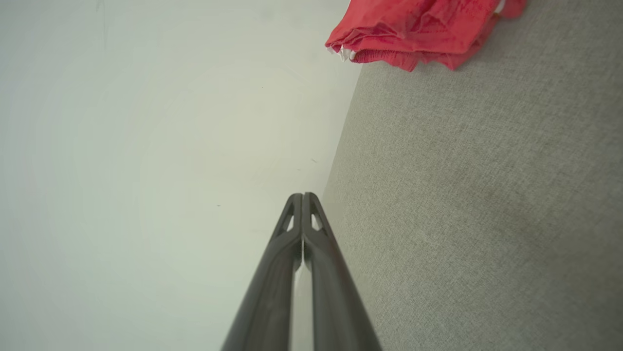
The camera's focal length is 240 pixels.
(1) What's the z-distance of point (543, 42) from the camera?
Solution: About 13.4 cm.
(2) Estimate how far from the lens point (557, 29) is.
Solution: About 12.8 cm.
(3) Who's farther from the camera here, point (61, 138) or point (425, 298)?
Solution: Point (61, 138).
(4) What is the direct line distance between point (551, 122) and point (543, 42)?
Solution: About 5.1 cm.
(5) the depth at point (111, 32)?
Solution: About 42.3 cm.
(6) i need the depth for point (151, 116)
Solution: About 48.7 cm.
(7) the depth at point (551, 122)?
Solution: About 12.7 cm.
